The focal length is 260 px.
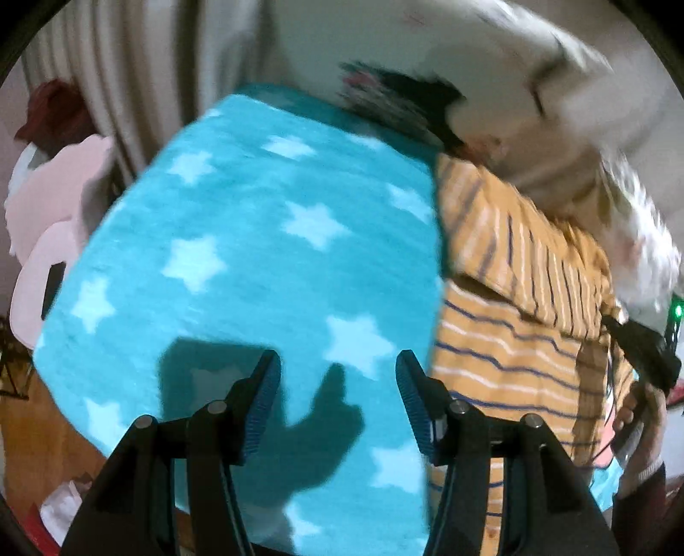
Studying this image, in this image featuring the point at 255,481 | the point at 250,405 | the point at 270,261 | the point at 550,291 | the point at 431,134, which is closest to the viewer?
the point at 250,405

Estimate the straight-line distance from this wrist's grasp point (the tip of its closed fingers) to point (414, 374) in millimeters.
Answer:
47

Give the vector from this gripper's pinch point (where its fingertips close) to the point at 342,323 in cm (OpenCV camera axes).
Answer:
(0.3, -0.5, 7.3)

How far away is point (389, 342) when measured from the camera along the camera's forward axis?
20.6 centimetres

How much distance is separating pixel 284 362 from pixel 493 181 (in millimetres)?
360

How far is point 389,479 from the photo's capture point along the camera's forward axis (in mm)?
162

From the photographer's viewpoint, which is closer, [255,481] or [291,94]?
[255,481]

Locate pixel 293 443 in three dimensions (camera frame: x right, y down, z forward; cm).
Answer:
(-3.3, 11.2, 16.1)

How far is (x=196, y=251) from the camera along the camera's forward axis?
0.199 meters

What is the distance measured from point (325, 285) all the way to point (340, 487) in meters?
0.162

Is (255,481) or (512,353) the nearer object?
(255,481)

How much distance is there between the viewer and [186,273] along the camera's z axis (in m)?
0.190

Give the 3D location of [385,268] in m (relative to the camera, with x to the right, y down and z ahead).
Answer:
(0.041, -0.016, 0.231)

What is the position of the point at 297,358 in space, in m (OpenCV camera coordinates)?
(-0.031, 0.053, 0.187)

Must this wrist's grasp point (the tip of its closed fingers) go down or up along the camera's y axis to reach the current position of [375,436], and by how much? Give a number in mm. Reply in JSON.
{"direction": "down", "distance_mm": 79}

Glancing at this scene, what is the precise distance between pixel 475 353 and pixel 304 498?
181 millimetres

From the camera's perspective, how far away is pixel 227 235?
0.210 m

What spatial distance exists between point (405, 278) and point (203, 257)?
0.177 meters

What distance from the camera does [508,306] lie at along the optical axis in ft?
0.729

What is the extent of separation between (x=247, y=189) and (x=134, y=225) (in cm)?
12.1

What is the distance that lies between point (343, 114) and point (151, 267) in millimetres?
300

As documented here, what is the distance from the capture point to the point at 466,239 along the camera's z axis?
0.763 ft

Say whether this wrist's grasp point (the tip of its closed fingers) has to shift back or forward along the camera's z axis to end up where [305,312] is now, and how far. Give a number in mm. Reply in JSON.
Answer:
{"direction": "forward", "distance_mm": 70}

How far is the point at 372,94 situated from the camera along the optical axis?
252 mm

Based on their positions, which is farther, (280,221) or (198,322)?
(280,221)

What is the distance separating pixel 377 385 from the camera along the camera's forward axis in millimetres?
190

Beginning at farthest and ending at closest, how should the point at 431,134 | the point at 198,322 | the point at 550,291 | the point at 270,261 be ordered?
the point at 431,134 > the point at 550,291 > the point at 270,261 > the point at 198,322
